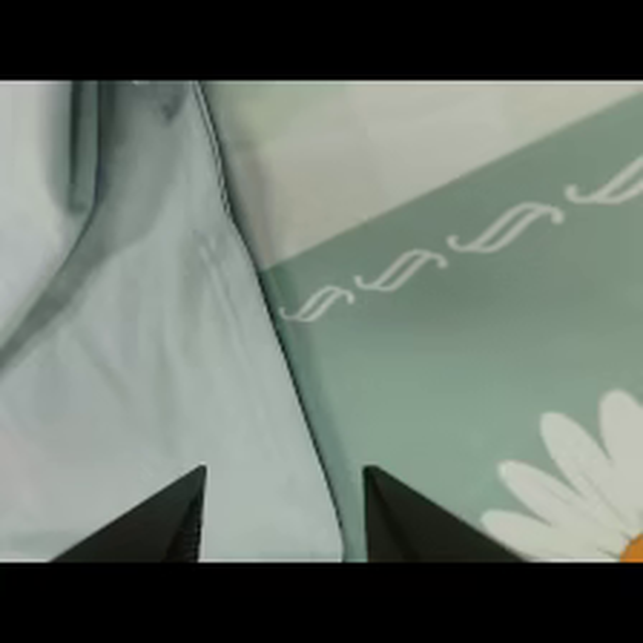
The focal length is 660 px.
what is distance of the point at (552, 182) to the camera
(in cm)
18.2 centimeters
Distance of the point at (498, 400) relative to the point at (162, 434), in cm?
16.8 centimeters
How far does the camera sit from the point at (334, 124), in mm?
215 millimeters
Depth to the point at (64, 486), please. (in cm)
38.5 centimeters
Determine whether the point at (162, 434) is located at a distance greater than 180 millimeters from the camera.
Yes
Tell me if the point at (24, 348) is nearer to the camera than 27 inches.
Yes
